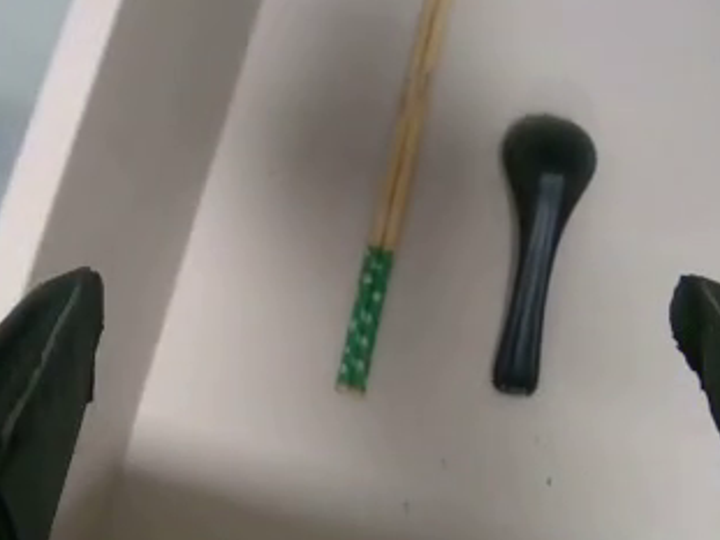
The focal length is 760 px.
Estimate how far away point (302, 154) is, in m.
0.377
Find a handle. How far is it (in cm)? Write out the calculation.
Position in the image: (517, 358)
Opposite edges: (513, 393), (547, 174)
Size in pixels = √((547 − 513)² + (393 − 174)²) = 222 px
Physical size ≈ 10.3 cm
Distance from the camera = focal length × physical size ÷ size in pixels = 760 × 10.3 ÷ 222 = 35.3 cm
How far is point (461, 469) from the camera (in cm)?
35.8
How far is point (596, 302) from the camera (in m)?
0.356
